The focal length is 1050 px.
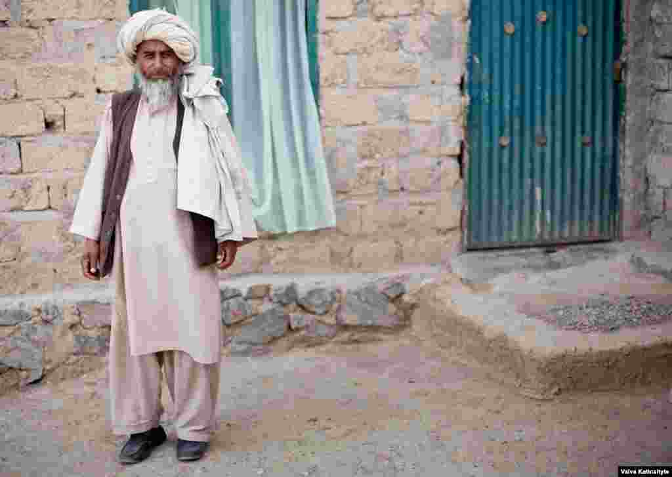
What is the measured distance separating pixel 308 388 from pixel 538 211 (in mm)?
1984

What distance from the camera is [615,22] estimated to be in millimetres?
6516

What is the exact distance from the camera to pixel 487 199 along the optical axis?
255 inches

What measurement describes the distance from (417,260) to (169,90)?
240 cm

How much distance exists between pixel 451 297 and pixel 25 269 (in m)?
2.39

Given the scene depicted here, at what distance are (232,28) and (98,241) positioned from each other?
1940 mm

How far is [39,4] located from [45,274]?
148 centimetres

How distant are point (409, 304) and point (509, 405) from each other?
1278 millimetres

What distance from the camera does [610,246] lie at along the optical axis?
21.5ft

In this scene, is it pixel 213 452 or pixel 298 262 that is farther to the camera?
pixel 298 262

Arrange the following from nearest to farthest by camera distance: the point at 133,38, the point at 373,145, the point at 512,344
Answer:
the point at 133,38 < the point at 512,344 < the point at 373,145

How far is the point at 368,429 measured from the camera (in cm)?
489

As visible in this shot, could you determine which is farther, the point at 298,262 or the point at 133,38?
the point at 298,262

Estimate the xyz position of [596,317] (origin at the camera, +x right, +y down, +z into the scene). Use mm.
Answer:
(1331, 403, 5359)

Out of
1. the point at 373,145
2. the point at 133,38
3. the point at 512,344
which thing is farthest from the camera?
the point at 373,145

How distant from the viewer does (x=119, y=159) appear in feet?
14.3

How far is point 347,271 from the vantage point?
6.25 meters

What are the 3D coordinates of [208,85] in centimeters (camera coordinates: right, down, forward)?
(-54, -65, 443)

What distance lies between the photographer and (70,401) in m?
5.49

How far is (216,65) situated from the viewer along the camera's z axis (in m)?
5.96

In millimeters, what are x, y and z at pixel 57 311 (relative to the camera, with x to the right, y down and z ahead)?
(-1530, 404, 5758)

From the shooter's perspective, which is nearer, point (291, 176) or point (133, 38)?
point (133, 38)

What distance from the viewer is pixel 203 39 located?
19.3ft
